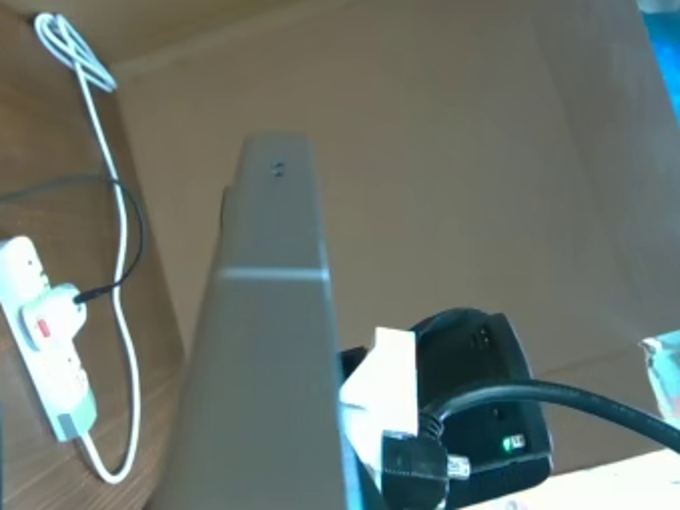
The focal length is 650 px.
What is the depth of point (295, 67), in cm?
99.1
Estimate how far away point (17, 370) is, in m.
0.603
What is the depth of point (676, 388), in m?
2.286
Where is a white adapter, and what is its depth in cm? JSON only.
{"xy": [45, 314], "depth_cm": 59.2}
